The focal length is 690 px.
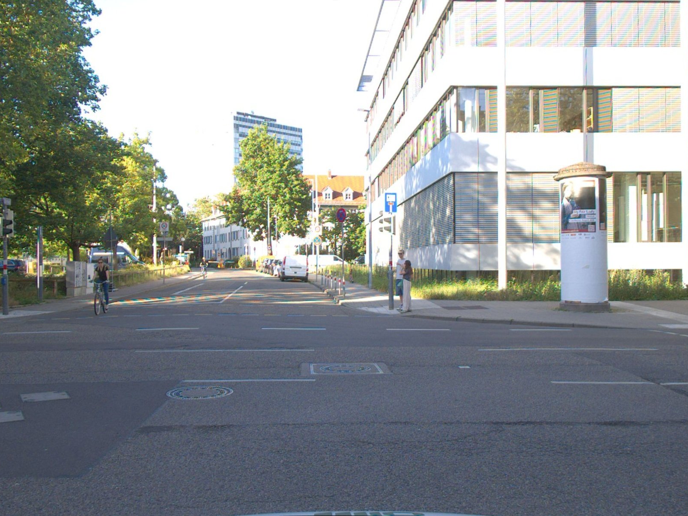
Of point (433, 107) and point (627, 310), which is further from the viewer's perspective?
point (433, 107)

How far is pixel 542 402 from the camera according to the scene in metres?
7.55

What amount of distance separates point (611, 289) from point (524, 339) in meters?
12.1

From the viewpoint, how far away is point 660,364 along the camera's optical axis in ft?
33.4

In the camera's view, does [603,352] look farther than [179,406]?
Yes

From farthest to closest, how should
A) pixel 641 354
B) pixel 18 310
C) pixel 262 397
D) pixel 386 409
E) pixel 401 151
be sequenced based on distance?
pixel 401 151
pixel 18 310
pixel 641 354
pixel 262 397
pixel 386 409

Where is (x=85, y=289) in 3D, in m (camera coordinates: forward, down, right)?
(31.76, 1.36, -11.88)

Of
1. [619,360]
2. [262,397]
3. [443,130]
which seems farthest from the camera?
[443,130]

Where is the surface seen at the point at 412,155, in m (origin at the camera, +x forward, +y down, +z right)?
(44.32, -6.23, 4.39)

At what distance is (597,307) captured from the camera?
20.5 metres

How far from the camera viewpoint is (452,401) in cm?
759

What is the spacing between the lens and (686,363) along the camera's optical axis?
10285 millimetres

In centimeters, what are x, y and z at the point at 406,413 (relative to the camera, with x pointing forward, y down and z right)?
(692, 147, 63)

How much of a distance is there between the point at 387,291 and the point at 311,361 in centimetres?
2081

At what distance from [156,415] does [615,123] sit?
98.2 feet

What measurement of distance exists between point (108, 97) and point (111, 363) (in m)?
22.3

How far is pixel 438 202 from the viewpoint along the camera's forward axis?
35.6 m

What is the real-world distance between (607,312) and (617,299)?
4463mm

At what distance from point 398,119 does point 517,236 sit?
2076 centimetres

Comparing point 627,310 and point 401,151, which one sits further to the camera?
point 401,151

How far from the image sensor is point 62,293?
1210 inches

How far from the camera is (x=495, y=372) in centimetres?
947

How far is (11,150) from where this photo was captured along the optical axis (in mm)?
24168
